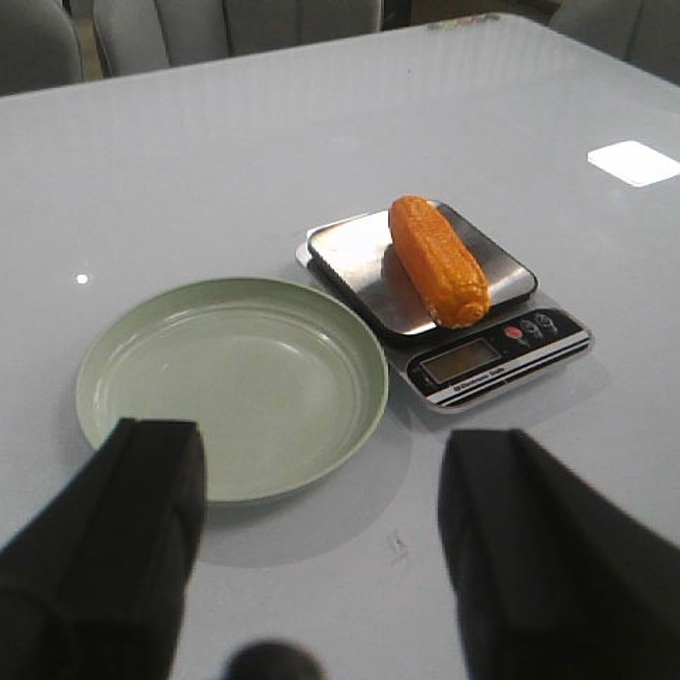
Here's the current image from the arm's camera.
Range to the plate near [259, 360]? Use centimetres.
Approx. 48.6 centimeters

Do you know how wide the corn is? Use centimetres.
Approx. 4.3 centimeters

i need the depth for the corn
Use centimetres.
Approx. 46.0 centimeters

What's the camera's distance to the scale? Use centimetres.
Approx. 46.2 centimeters

